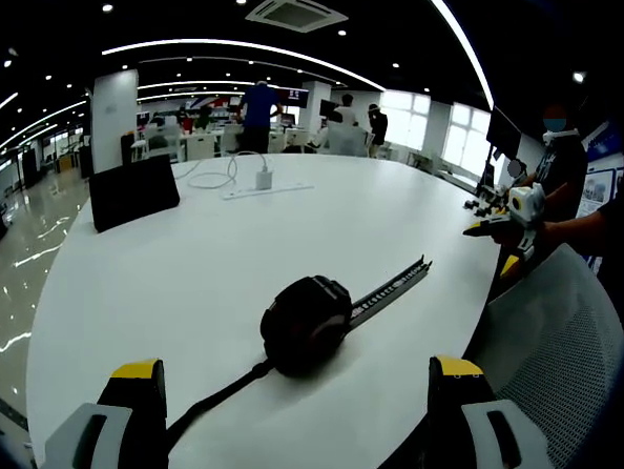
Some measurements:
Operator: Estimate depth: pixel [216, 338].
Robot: 20.7 centimeters
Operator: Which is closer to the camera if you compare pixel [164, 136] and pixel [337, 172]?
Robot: Pixel [337, 172]
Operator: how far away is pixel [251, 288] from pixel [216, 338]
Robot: 8.8 centimeters
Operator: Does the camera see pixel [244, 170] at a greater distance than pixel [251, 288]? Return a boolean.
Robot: True
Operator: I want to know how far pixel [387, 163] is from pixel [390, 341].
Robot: 167.2 centimeters
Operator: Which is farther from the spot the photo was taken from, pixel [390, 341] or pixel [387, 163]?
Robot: Pixel [387, 163]
